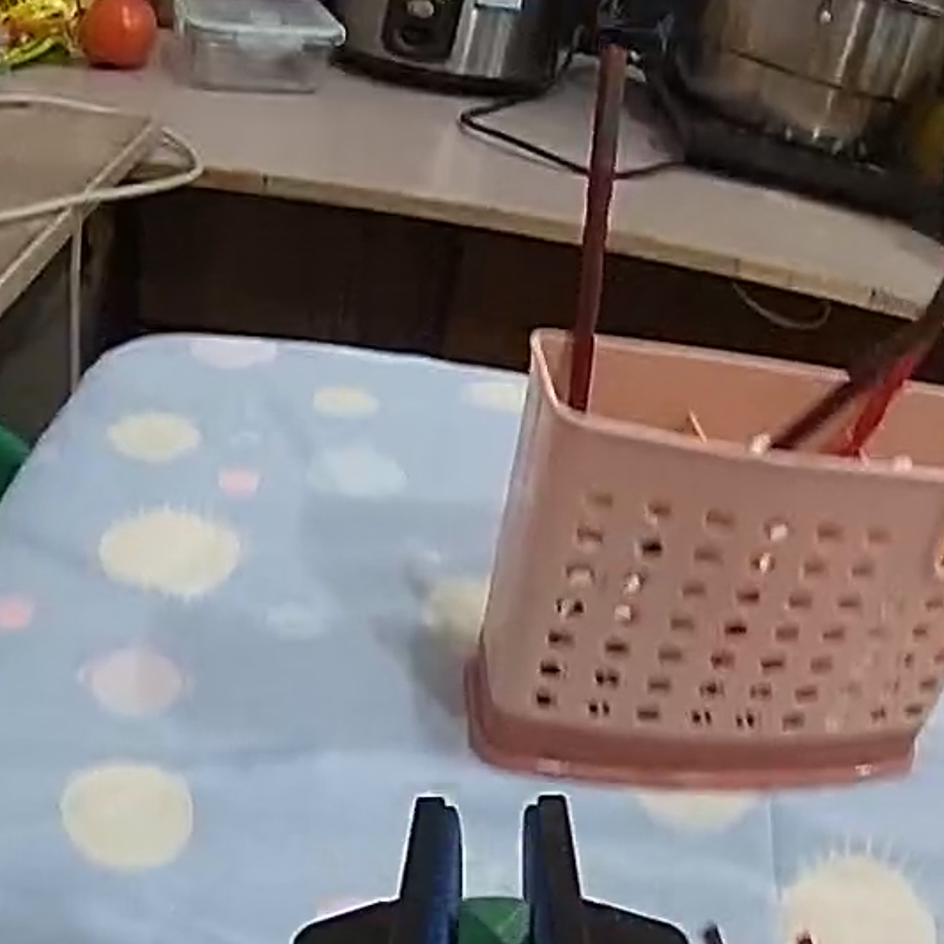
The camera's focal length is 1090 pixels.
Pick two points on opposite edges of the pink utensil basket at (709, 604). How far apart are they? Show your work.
Real span: about 15.8 cm
Edges: (715, 785), (777, 362)
Span in the image = sqrt((777 - 715)^2 + (785 - 362)^2) = 428 px
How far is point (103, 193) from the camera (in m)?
0.590
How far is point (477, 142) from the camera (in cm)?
89.7
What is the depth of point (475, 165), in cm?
84.2
